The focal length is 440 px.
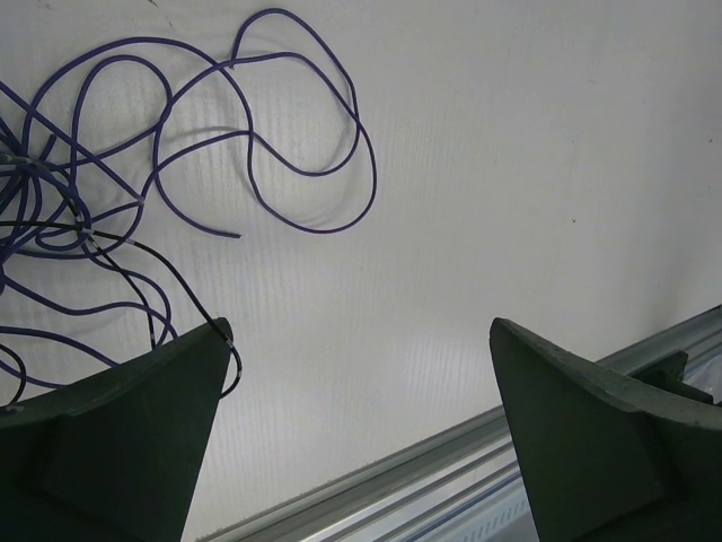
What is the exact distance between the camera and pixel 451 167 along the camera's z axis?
26.8 cm

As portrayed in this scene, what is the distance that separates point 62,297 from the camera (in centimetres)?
18.1

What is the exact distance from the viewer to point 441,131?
255 millimetres

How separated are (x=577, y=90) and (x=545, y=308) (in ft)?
0.574

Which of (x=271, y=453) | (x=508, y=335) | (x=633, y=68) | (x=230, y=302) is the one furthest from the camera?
(x=633, y=68)

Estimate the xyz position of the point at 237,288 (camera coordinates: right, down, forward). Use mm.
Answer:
(-56, 2, 220)

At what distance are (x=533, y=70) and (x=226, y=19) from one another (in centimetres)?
19.9

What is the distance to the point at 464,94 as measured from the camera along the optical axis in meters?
0.255

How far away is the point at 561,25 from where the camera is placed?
0.278 m

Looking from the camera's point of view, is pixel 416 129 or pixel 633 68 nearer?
pixel 416 129

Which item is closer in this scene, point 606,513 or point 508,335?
point 606,513

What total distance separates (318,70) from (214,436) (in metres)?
0.197

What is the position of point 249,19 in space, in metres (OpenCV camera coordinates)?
(-0.042, -0.112, 0.183)

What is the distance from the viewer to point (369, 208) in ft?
0.808

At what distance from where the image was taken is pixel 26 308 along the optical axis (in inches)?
6.91

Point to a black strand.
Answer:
[185, 285]

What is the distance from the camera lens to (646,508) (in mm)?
66

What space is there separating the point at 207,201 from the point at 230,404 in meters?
0.111
